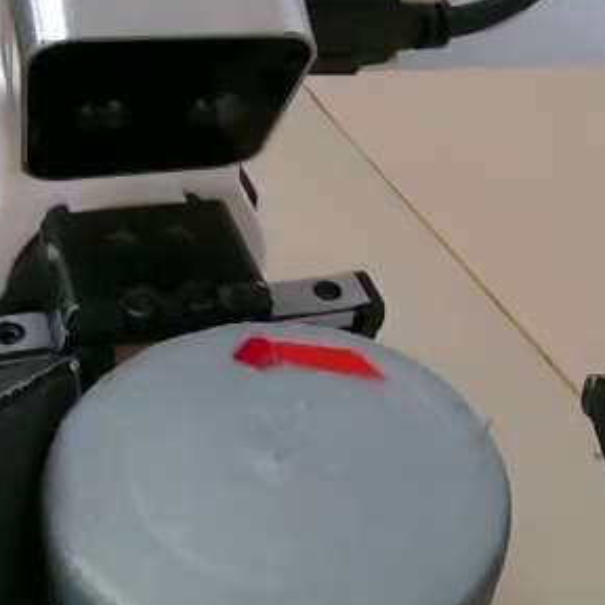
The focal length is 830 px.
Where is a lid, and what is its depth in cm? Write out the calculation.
Location: (274, 494)
Edges: (45, 477), (491, 597)
Size in pixels = sqrt((491 - 45)^2 + (597 - 477)^2) = 462 px
Physical size ≈ 4.4 cm
Depth = focal length * physical size / size in pixels = 830 * 4.4 / 462 = 7.9 cm
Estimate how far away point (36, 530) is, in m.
0.078
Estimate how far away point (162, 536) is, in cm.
7.8
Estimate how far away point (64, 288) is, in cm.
13.6
